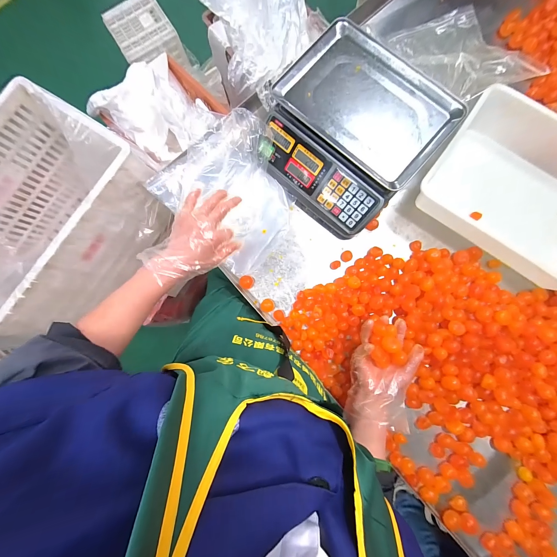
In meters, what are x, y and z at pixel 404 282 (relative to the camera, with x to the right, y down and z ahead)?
(0.285, 0.009, 0.566)

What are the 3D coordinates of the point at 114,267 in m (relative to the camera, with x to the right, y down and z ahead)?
(-0.426, -0.029, 0.650)

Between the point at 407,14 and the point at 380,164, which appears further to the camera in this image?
the point at 407,14

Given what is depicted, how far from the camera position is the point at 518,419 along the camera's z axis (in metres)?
0.52

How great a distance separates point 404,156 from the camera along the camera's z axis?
1.605ft

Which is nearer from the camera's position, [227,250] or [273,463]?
[273,463]

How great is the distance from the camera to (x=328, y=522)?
19.6cm

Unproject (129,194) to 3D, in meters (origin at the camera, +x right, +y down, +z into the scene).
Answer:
(-0.336, -0.191, 0.564)

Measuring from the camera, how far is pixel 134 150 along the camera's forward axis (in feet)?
2.08

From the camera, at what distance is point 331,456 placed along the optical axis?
0.24 metres

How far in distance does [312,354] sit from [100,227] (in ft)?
1.81

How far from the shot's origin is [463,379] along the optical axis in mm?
533

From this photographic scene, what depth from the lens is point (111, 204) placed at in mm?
541

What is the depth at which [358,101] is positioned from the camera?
0.51 meters

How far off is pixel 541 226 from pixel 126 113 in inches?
46.61

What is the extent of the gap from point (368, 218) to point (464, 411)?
46.3 centimetres

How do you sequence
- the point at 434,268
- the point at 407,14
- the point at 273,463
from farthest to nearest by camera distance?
the point at 407,14
the point at 434,268
the point at 273,463

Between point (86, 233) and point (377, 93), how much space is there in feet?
2.21

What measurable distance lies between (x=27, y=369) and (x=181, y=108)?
2.636 feet

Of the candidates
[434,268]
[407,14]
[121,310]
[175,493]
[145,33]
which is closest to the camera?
[175,493]

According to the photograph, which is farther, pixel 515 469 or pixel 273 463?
pixel 515 469

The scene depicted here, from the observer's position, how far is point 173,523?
0.14 m

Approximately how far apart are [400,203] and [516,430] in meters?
0.55
